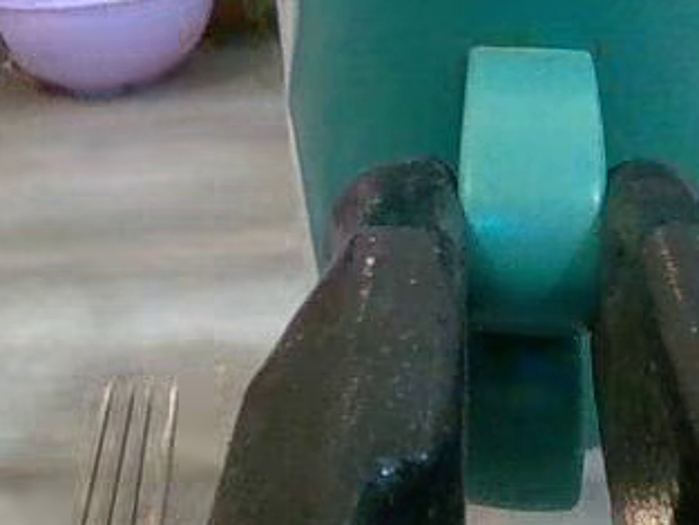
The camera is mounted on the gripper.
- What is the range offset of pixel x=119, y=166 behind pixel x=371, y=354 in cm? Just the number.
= 38.8
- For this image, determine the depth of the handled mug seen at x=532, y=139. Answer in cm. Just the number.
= 9.3
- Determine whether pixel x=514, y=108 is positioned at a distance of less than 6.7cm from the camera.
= No.
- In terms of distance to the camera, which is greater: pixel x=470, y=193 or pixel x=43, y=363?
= pixel x=43, y=363
